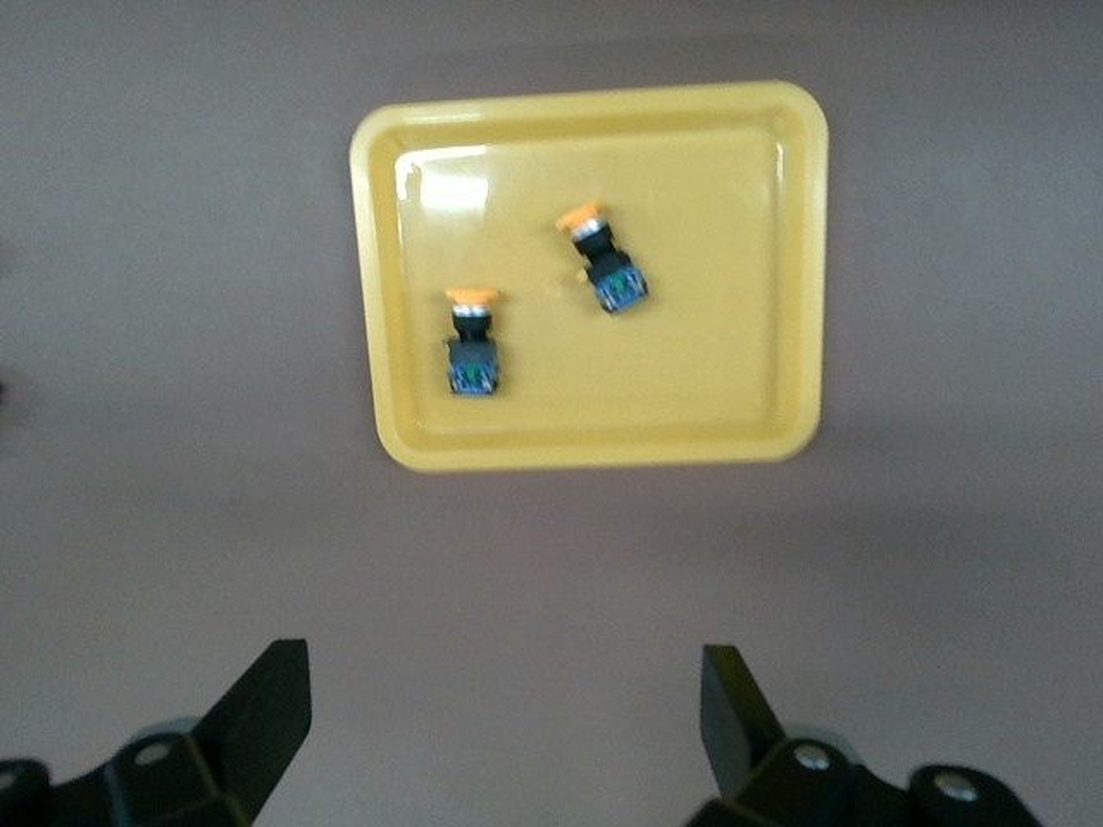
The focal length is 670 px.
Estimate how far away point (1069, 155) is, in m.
0.47
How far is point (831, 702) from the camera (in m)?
0.57
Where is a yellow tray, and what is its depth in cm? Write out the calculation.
Location: (724, 310)
Endpoints: (363, 286), (825, 269)
Span in pixels = sqrt((825 - 363)^2 + (286 - 269)^2) = 462 px
Real span: about 33.8 cm
Distance from the camera = focal length * real span / span in pixels = 670 * 33.8 / 462 = 49.0 cm
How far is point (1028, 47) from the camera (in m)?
0.46
